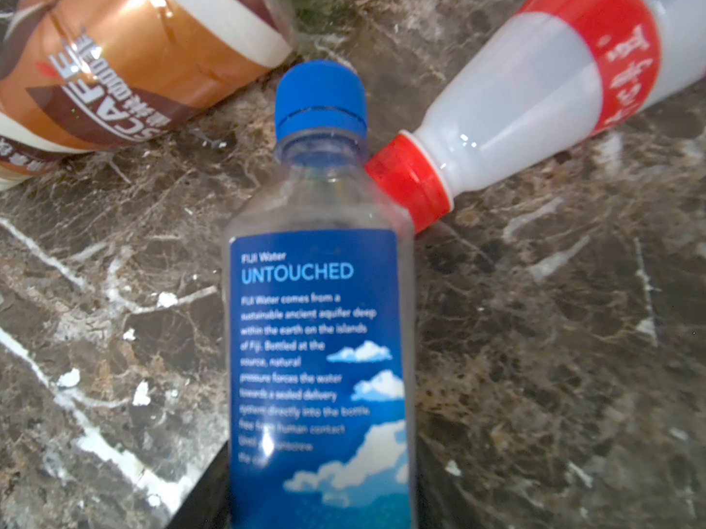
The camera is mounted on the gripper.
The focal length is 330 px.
How far from the camera would you say the point at (595, 484) is?
=> 11.3 cm
Camera-to-point at (635, 507) range?
=> 11.1 cm
For my depth test, please say which of the point at (140, 196) and the point at (403, 135) is the farther object.
=> the point at (140, 196)
Does the point at (605, 307) fall at a range of less than 20 cm from the camera?
=> yep
How far away from the viewer does the point at (68, 150) sit?
=> 13.0 cm
How far is the point at (400, 171) from where the picture was taken?
=> 10.3 cm
